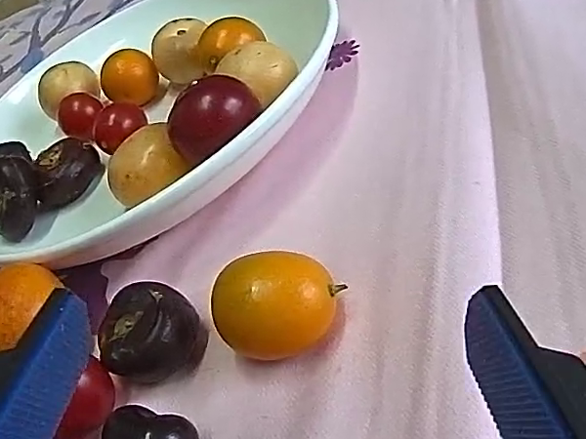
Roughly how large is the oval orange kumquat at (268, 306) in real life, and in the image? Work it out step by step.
True size ≈ 4.1 cm
Edges: (210, 306), (339, 306)
Size in the image = 339 - 210 = 129 px
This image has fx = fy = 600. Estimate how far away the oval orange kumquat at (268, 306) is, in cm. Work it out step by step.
Distance = focal length · true size / size in the image = 600 · 4.1 / 129 = 19.1 cm
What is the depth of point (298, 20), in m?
0.333
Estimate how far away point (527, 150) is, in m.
0.213
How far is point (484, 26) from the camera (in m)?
0.287
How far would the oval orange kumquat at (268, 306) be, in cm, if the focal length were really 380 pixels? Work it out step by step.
Distance = focal length · true size / size in the image = 380 · 4.1 / 129 = 12.1 cm
